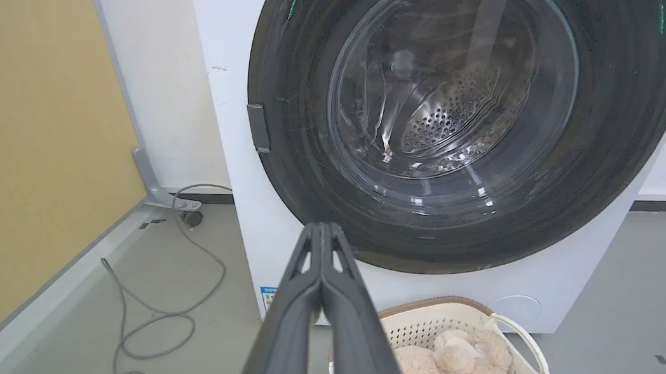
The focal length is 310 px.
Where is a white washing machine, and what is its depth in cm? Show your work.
Position in the image: (445, 119)
Edge pixels: (227, 162), (651, 162)
Span in pixels = 651 - 227 = 424 px
Actual span ≈ 55.0 cm
Depth = focal length × actual span / span in pixels = 310 × 55.0 / 424 = 40.2 cm
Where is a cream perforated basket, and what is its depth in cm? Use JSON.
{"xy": [414, 320], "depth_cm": 55.1}
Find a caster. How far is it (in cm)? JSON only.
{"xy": [191, 217], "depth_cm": 106.0}
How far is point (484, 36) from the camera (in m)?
0.37
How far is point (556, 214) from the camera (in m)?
0.42
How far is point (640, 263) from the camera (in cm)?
80.6
